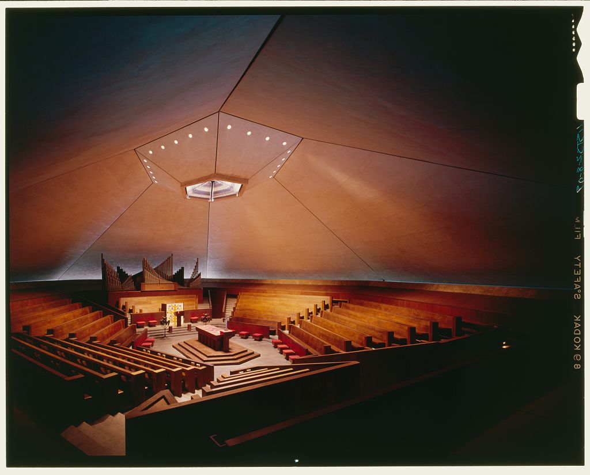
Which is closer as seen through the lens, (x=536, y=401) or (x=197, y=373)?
(x=536, y=401)

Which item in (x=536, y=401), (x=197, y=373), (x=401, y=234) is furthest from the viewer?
(x=401, y=234)

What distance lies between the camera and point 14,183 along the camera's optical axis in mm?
3717

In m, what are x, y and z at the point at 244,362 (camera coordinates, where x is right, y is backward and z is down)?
(-1.02, -5.97, 2.53)

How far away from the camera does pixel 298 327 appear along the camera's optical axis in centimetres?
679

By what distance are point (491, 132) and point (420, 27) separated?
134 cm

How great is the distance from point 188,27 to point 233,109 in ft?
8.90

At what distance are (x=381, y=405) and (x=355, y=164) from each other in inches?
171

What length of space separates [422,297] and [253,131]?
5093mm

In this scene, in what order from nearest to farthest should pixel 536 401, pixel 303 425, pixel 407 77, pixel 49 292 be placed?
1. pixel 303 425
2. pixel 536 401
3. pixel 407 77
4. pixel 49 292

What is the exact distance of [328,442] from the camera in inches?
58.8

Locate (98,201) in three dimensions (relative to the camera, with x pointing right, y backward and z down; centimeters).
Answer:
(-428, -642, -79)

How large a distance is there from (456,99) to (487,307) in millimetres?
4469

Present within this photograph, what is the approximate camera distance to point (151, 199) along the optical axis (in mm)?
7707

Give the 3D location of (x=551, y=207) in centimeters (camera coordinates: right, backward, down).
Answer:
(325, -374, -38)

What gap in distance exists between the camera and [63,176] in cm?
504

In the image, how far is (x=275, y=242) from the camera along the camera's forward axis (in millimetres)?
8914

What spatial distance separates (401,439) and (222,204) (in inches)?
306

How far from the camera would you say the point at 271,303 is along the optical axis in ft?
29.5

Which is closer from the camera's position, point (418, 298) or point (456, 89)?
point (456, 89)

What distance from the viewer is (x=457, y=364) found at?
2.02m

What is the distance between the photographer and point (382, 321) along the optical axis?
18.2ft
